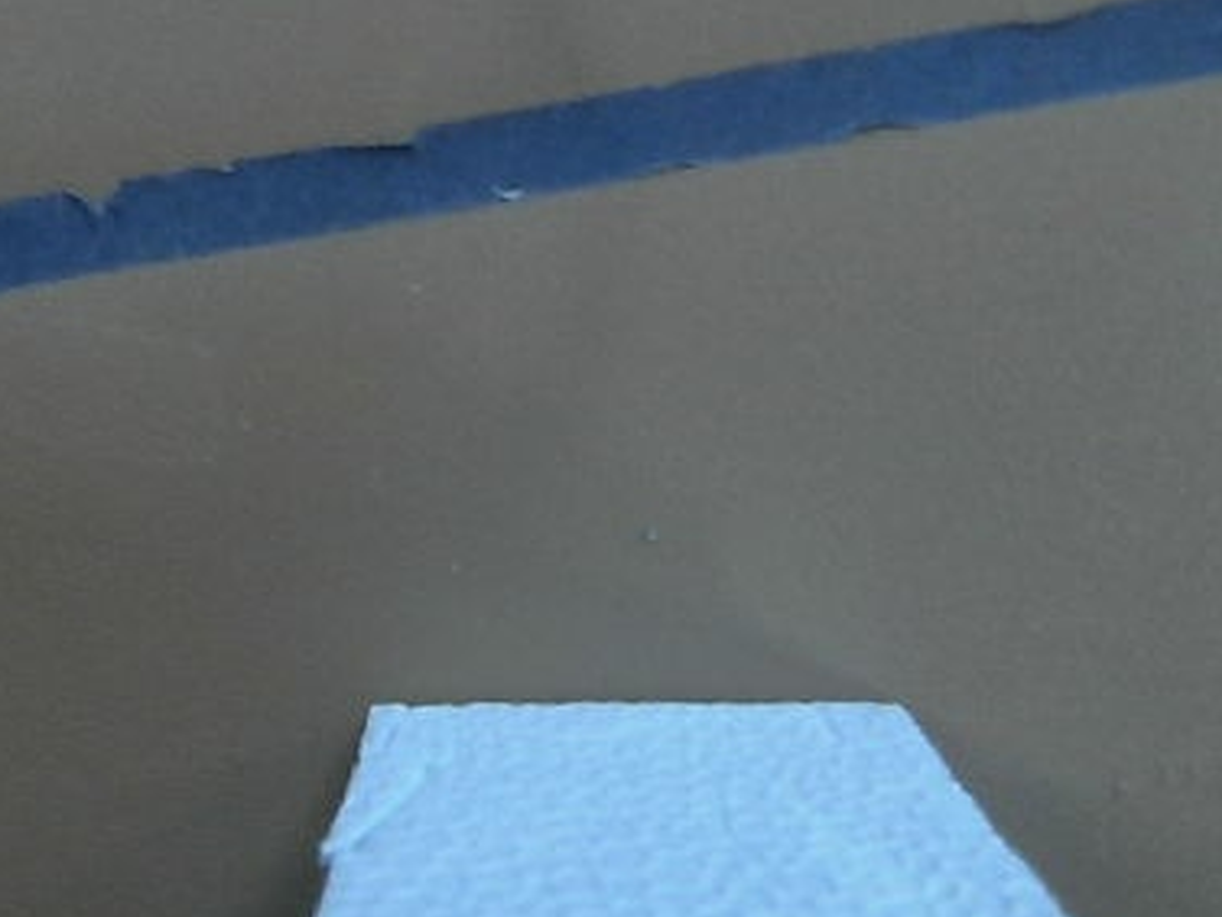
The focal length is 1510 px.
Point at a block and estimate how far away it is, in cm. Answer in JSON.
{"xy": [573, 879], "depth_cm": 12.3}
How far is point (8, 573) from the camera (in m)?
0.17
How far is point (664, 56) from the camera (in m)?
0.17
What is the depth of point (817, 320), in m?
0.17
